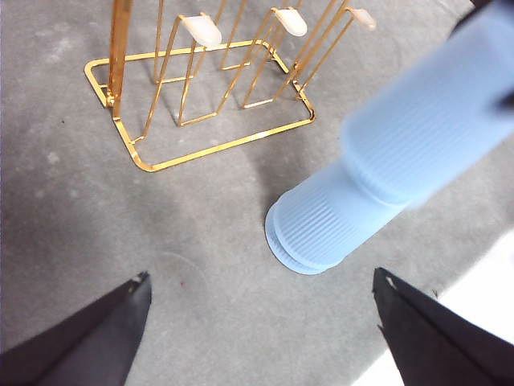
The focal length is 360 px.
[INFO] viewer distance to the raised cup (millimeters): 204
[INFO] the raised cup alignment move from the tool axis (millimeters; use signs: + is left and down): (-94, -33)
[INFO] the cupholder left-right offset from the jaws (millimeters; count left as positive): +56
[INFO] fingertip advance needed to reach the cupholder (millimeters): 256
